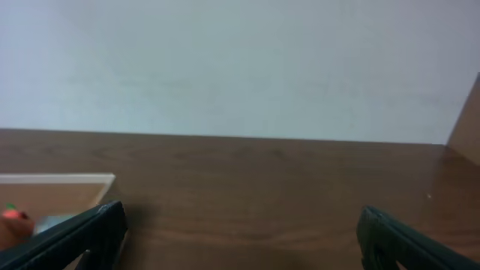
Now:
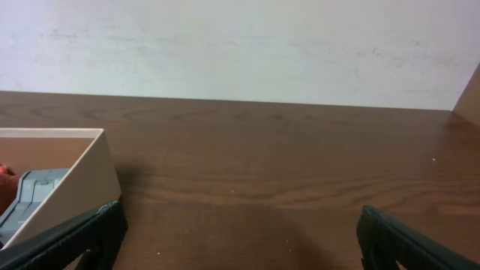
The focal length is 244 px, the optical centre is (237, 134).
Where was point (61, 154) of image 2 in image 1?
[73, 199]
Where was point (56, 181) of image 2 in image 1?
hidden
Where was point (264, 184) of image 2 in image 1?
[265, 224]
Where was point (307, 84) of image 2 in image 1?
[304, 121]
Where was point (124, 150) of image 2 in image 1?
[131, 190]
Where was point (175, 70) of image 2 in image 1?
[179, 110]
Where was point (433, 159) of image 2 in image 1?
[429, 196]
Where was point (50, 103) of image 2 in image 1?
[61, 142]
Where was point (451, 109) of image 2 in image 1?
[445, 143]
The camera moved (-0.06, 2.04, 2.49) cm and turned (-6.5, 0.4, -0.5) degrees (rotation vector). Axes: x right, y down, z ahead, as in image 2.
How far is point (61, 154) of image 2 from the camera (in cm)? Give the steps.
Same point in image 1: (73, 199)
Lens distortion: small
Corrected for the turn = (73, 199) rotated by (6.5, -0.4, 0.5) degrees = (74, 169)
Shift in y = 169 - 154 = 15 px
Pixels from centre = 169 - 134 = 35 px
Depth = (focal length * move down - pixels from centre * move ahead) / shift = (244 * 2.04 - 35 * 2.49) / 15 = (497.76 - 87.15) / 15 = 410.61 / 15 = 27.4 cm
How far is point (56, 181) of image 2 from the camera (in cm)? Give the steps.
Same point in image 1: hidden, so can't triangulate
Estimated depth ~ 23.7 cm
